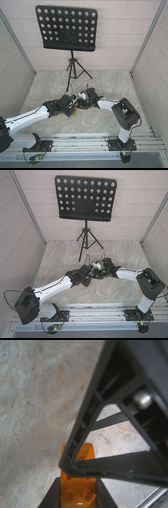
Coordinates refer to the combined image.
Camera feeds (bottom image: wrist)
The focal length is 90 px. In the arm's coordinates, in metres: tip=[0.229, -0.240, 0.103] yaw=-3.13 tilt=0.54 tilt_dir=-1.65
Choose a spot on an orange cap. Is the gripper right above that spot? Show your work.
Orange cap: pixel (78, 492)
Where the gripper would land: (79, 481)
Error right in the image ≈ -0.002 m
Error up in the image ≈ 0.000 m
Image right, in the arm's axes = (cos(yaw), sin(yaw)) = (cos(-3.13), sin(-3.13)) = (-1.000, -0.012)
Image up, in the arm's axes = (-sin(yaw), cos(yaw)) = (0.012, -1.000)
Move = error right × image right + error up × image up = -0.002 × (-1.000, -0.012) + 0.000 × (0.012, -1.000) = (0.002, 0.000) m
New position = tip + move = (0.229, -0.240) + (0.002, 0.000) = (0.231, -0.240) m
Length of the move = √(0.002² + 0.000²) = 0.002 m
Lined up (within 0.02 m)? 0.002 < 0.02, so yes
